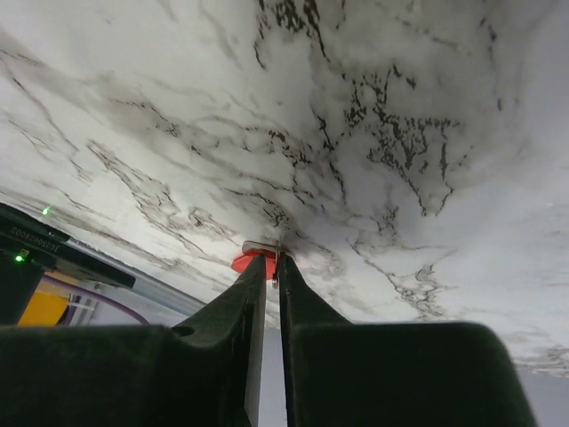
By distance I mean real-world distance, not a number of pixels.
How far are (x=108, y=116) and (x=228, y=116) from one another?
34mm

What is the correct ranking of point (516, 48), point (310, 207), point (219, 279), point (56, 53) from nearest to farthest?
1. point (516, 48)
2. point (56, 53)
3. point (310, 207)
4. point (219, 279)

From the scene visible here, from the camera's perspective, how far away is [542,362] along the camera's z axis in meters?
0.256

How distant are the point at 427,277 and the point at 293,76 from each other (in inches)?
4.35

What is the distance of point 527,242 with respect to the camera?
99 mm

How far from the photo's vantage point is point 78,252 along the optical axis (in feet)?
0.872

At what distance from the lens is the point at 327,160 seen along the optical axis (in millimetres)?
85

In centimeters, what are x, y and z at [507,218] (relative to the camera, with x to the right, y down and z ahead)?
(5.7, 0.1, 9.0)

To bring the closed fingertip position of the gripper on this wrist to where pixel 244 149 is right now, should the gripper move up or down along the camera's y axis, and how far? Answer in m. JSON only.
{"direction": "up", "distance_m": 0.036}

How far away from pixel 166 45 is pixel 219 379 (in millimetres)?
58

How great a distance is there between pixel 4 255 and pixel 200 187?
0.192 metres

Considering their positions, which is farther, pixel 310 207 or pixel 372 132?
pixel 310 207

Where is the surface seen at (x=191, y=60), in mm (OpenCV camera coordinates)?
(-18, -29, 65)

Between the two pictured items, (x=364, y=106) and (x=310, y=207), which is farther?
(x=310, y=207)

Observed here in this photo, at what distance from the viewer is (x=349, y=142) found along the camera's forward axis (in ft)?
0.251

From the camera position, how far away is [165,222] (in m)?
0.154

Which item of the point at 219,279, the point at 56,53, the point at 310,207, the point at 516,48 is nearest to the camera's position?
the point at 516,48

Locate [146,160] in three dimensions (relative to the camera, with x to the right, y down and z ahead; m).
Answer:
(-0.042, -0.017, 0.105)

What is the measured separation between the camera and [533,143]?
0.065 meters

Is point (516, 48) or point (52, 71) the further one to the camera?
point (52, 71)

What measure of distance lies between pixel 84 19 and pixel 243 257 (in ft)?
0.411

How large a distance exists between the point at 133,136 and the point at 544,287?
148 millimetres

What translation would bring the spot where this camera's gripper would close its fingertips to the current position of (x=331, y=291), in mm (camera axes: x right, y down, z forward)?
(31, 24, 51)

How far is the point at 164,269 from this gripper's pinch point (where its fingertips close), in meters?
0.128

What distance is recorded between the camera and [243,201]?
0.381ft

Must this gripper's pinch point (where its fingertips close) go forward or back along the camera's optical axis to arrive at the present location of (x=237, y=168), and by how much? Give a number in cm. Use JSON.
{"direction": "back", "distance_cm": 5.2}

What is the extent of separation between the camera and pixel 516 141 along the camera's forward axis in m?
0.066
